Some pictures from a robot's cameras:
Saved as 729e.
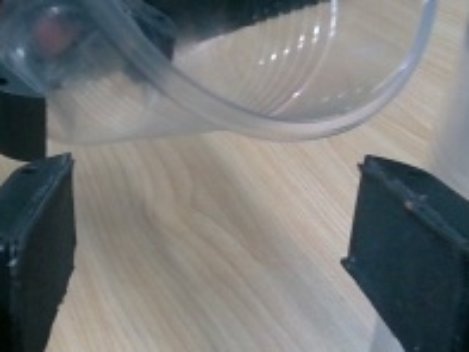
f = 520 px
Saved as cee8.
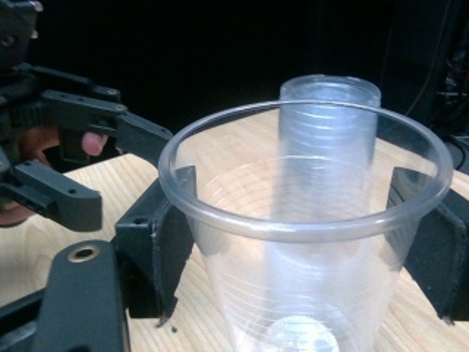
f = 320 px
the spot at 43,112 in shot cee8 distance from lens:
20.1 centimeters
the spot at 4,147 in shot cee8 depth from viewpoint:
20.2 centimeters
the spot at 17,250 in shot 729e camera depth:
6.6 centimeters
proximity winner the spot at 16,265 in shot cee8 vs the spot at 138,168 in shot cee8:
the spot at 16,265 in shot cee8
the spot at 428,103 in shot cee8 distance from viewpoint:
125.9 centimeters
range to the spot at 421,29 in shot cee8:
113.5 centimeters
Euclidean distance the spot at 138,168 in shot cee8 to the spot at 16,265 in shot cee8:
18.7 centimeters
